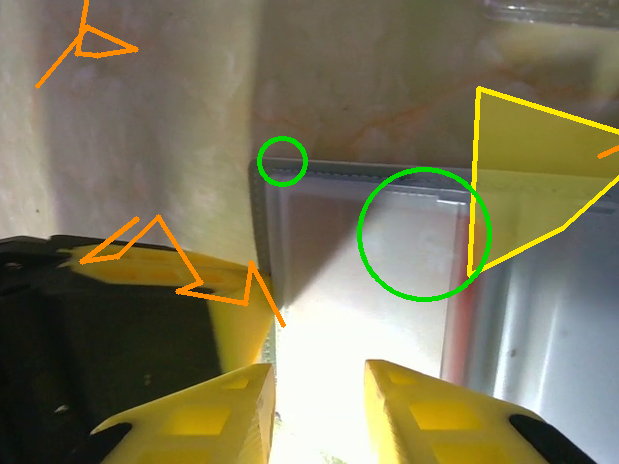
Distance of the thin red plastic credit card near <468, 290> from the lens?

8.8 centimeters

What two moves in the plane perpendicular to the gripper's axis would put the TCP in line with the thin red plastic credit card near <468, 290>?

right 3.5 centimeters; up 2.3 centimeters

